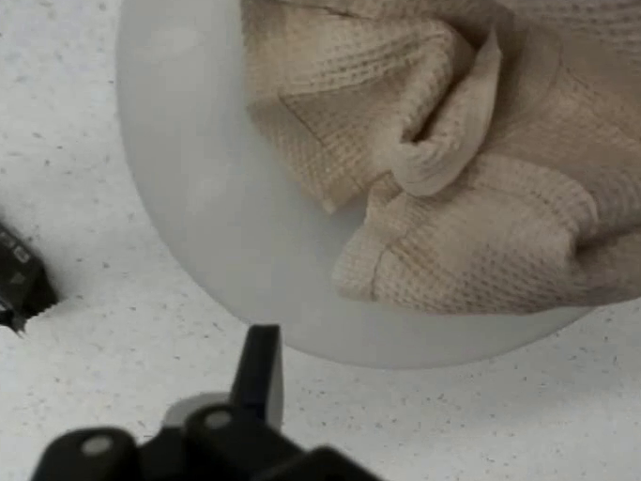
Judging from the image, how far is point (27, 141) from the towel seen at (574, 138)? (in centimeters) Roughly is fine. Answer: 21 centimeters
How much distance separates the camera from point (213, 440)? (in centimeters) Roughly is fine. Answer: 11 centimeters
Find the depth of the towel seen at (574, 138). (in centimeters) Roughly is fine. Answer: 22 centimeters
Let me know the depth of point (87, 334). (in centimeters) Roughly is fine. Answer: 33 centimeters
Which one is more distant from the lens: point (60, 463) or point (24, 169)? Answer: point (24, 169)
How far would I have to move to get from point (87, 334) to point (213, 440) in a straight line? (in centimeters) Roughly is fine. Answer: 24 centimeters
